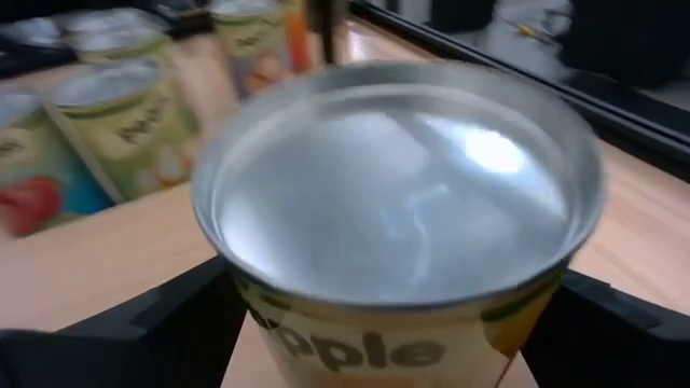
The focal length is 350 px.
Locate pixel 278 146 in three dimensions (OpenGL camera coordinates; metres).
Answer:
(-0.018, 0.014, -0.097)

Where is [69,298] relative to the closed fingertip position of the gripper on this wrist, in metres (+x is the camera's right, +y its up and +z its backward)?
(-0.140, -0.029, -0.055)

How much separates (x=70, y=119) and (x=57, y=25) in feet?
2.25

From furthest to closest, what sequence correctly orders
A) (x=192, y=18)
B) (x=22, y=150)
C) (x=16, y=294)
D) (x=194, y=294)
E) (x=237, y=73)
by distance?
(x=192, y=18), (x=237, y=73), (x=22, y=150), (x=16, y=294), (x=194, y=294)

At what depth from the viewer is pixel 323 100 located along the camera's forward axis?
4.05 inches

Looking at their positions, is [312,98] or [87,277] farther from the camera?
[87,277]

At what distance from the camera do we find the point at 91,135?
209mm

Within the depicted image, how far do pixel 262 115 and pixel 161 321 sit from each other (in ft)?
0.19

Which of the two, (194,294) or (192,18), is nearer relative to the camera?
(194,294)

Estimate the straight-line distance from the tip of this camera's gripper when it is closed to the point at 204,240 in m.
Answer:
0.11

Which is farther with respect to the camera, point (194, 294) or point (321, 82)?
point (321, 82)

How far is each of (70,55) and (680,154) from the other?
2.490 feet

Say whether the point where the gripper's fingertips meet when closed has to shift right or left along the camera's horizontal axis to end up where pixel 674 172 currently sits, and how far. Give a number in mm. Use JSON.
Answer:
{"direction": "right", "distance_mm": 228}

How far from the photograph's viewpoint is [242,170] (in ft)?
0.30

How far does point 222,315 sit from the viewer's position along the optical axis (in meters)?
0.08

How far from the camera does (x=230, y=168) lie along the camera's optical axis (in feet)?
0.29

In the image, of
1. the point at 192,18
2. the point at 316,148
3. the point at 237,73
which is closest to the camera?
the point at 316,148

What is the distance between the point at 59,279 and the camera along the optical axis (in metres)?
0.17

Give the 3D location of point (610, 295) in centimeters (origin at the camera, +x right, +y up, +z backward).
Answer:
(5.4, -2.0, -7.0)

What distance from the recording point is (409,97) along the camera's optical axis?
0.10m

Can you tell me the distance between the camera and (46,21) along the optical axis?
2.300ft

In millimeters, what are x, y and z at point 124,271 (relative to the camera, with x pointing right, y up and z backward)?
(-109, -37, -173)

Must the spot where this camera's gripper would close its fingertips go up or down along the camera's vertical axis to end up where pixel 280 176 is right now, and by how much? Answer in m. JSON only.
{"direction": "up", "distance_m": 0.024}

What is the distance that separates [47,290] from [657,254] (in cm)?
33.2

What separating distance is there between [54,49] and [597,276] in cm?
75.0

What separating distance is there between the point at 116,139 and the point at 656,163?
0.37m

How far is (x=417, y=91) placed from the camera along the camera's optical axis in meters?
0.10
